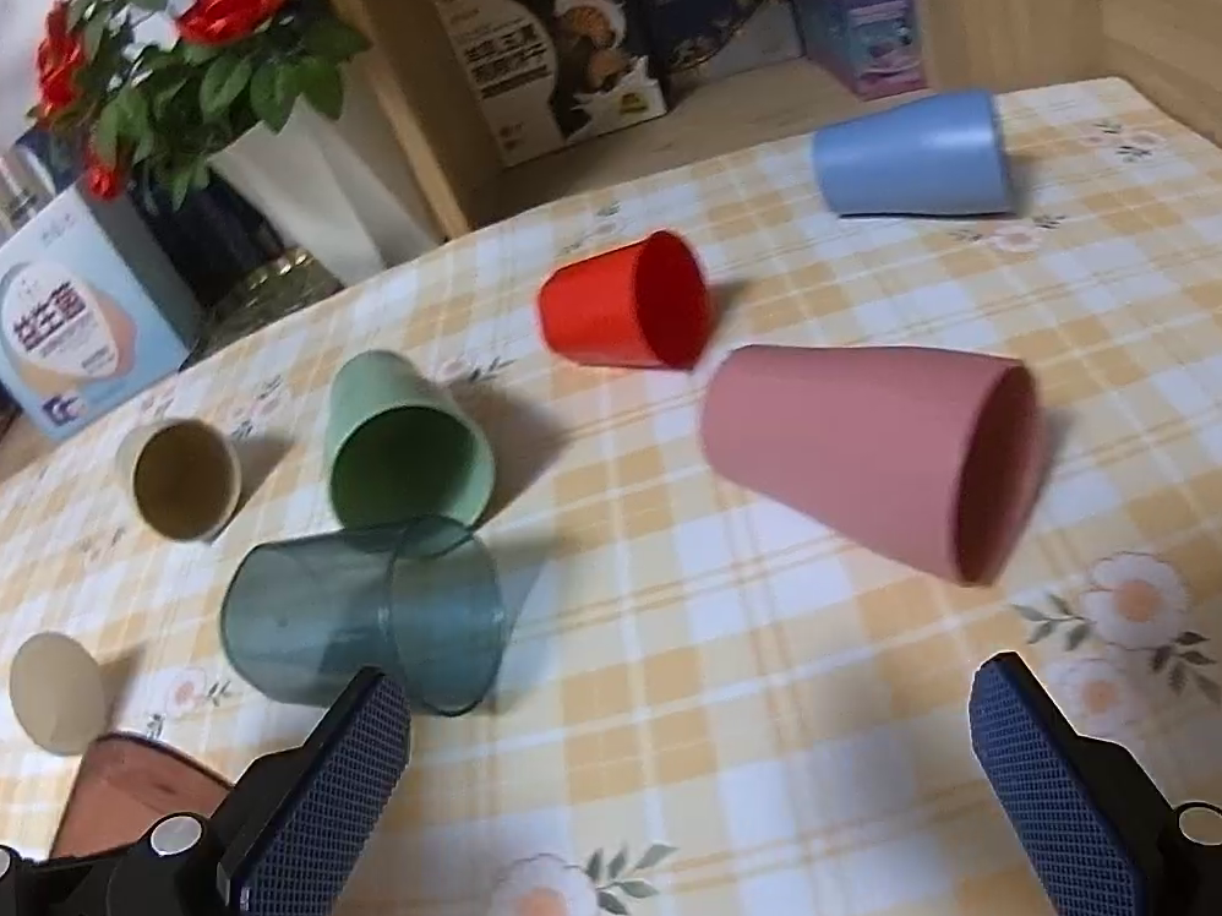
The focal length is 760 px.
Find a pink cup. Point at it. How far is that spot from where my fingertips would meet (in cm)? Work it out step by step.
Where the fingertips would meet: at (690, 685), depth ≈ 12.9 cm
Pink cup: at (910, 450), depth ≈ 20.4 cm
Forward = object depth - fingertip depth = 20.4 - 12.9 = 7.5 cm
Right of the fingertips ≈ 6.2 cm
Down from the fingertips ≈ -4.4 cm
Total distance = √(forward² + right² + down²) = √(7.5² + 6.2² + (-4.4)²) = 10.7 cm
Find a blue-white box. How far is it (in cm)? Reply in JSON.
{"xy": [80, 311], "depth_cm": 59.0}
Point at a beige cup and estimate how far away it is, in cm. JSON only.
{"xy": [181, 472], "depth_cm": 38.3}
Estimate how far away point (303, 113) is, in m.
0.450
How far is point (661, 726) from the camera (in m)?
0.235
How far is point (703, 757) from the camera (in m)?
0.223
